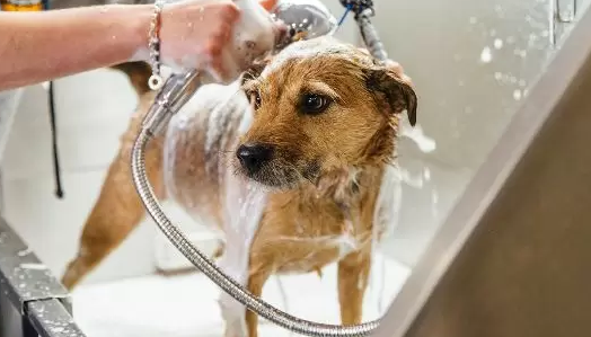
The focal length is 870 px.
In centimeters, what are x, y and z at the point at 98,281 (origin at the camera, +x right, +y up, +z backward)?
(-29, -17, -128)

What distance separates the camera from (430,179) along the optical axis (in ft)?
3.55

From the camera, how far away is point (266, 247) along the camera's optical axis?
2.84 feet

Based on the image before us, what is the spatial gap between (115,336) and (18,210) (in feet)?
1.35

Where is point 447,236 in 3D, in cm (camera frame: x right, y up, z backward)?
(7, -3, -39)

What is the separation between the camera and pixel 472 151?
0.97 metres

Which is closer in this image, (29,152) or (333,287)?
(333,287)

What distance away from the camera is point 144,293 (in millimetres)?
1246

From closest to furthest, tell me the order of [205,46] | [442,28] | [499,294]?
[499,294] → [205,46] → [442,28]

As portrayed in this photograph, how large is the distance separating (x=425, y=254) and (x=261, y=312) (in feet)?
1.41

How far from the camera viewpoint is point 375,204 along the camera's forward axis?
91 cm

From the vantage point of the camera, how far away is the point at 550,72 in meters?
0.39

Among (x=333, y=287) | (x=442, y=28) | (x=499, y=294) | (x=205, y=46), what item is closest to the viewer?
(x=499, y=294)

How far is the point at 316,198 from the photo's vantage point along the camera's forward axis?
86cm

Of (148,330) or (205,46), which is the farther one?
(148,330)

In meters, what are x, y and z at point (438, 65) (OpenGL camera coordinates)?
(0.19, 0.14, -1.17)

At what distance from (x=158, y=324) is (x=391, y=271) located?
0.37 m

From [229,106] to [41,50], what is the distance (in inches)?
8.5

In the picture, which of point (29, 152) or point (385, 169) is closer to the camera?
point (385, 169)

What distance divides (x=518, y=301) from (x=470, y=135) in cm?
69

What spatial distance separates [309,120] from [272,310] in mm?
180

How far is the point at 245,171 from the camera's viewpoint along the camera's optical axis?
0.79 metres

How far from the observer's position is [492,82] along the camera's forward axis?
1135 mm
